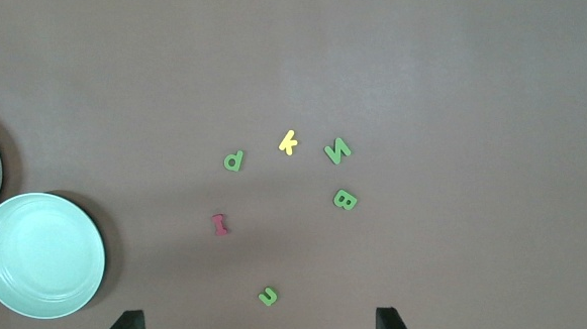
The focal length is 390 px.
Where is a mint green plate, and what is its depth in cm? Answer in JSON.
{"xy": [40, 254], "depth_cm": 61.6}
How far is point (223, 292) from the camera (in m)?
0.61
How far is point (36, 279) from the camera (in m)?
0.62
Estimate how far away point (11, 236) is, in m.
0.61
